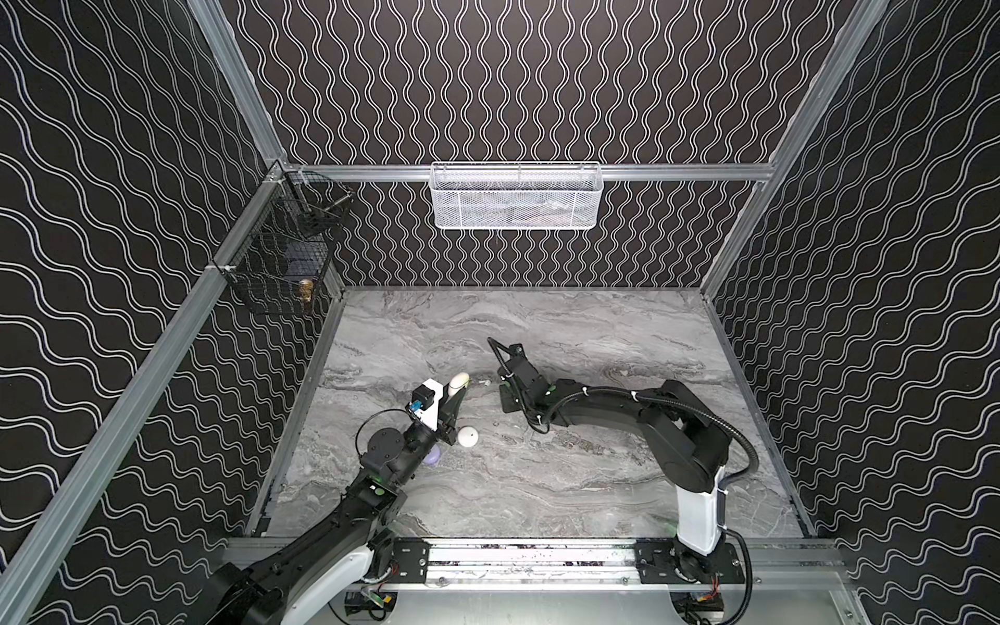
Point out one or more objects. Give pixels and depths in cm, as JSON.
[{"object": "white round disc", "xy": [468, 437], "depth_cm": 90.4}, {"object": "purple round disc", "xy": [433, 457], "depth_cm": 87.8}, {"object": "small brass object", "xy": [305, 284], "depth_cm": 83.8}, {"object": "black wire basket", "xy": [286, 249], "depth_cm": 92.4}]
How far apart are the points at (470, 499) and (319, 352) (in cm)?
62.6
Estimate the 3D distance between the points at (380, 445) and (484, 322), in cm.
59.2
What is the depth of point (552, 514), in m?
0.822
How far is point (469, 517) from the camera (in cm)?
81.8
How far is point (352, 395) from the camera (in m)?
0.997
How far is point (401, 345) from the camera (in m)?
1.099
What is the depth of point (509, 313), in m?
1.173
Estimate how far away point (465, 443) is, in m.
0.906
